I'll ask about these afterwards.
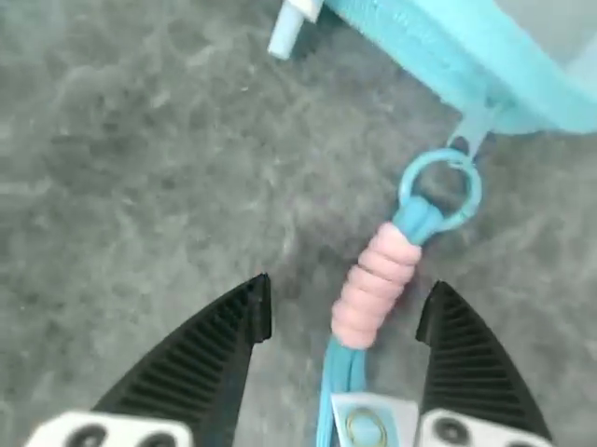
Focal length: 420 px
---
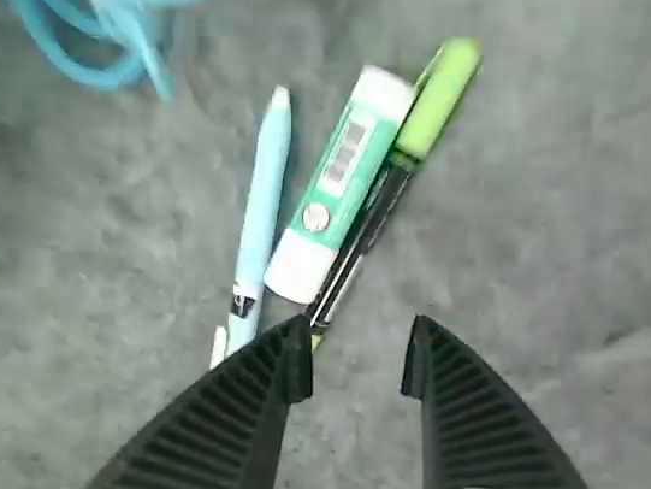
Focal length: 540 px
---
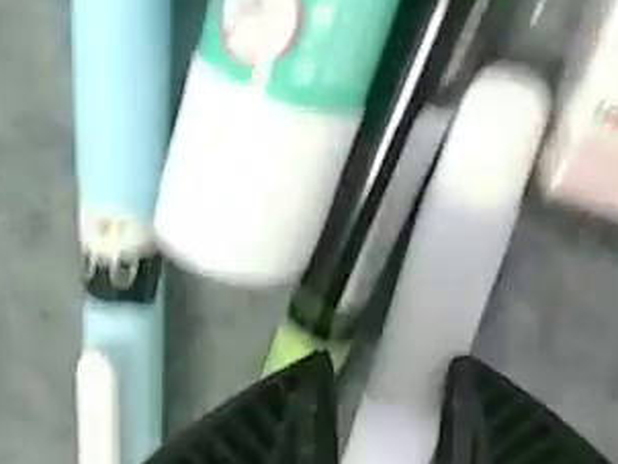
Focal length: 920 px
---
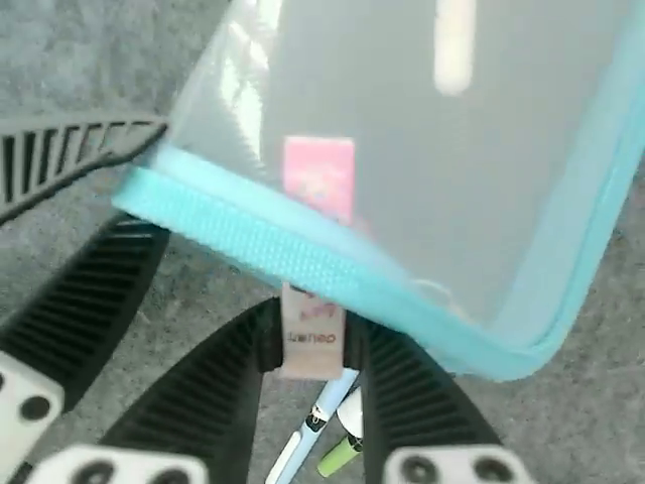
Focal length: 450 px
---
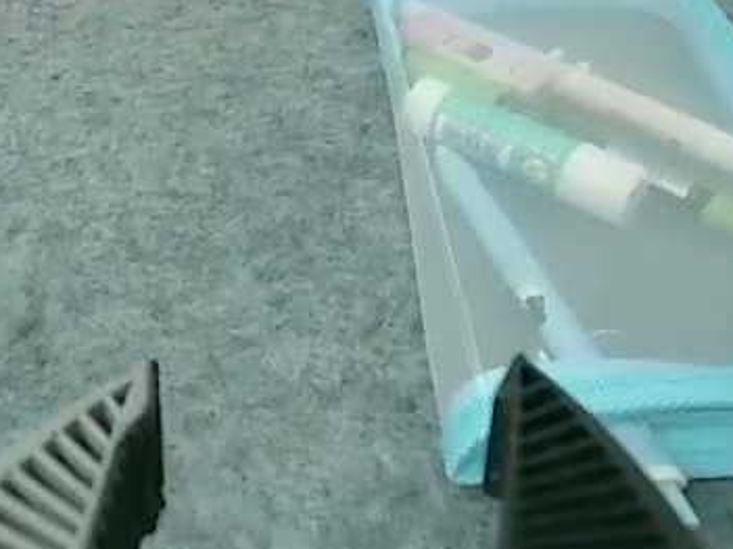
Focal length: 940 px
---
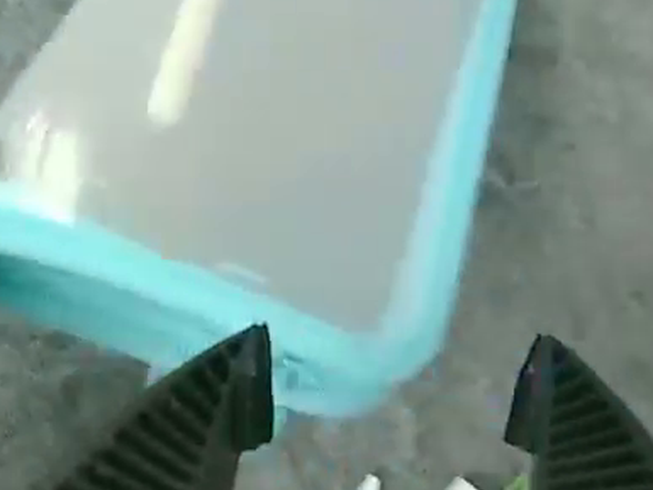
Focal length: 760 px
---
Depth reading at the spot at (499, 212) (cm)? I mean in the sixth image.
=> The camera is 29.3 cm from the spot at (499, 212).
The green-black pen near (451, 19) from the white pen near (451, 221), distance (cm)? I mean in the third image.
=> Straight line: 2.5 cm.
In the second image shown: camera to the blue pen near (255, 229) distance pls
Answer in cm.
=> It's 19.1 cm away.
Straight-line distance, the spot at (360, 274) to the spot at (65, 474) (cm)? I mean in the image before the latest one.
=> Around 17.2 cm, point to point.
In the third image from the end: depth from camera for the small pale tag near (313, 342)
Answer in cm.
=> It's about 12.3 cm away.
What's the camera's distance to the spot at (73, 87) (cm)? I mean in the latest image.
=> I'd estimate 21.7 cm.
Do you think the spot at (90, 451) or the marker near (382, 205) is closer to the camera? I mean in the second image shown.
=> Pretty sure it's the marker near (382, 205).
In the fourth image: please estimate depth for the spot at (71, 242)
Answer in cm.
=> Approximately 20.8 cm.
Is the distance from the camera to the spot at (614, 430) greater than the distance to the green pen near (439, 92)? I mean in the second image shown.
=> yes
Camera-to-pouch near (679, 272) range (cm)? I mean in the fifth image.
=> Approximately 27.2 cm.
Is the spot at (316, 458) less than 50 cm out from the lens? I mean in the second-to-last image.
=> yes
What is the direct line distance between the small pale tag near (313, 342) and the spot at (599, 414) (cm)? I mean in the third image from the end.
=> Somewhere around 20.3 cm.
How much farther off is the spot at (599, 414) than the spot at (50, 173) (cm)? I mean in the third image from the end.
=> 13.6 cm.
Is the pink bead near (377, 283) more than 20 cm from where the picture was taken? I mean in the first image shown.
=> no
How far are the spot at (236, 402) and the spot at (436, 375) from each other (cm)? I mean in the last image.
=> I get 18.0 cm.
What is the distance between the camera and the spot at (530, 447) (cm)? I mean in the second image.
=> 8.8 cm.
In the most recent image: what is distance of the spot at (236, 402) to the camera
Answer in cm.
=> The camera is 11.8 cm from the spot at (236, 402).
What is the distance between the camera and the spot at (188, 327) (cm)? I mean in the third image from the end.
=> I'd say 22.3 cm.
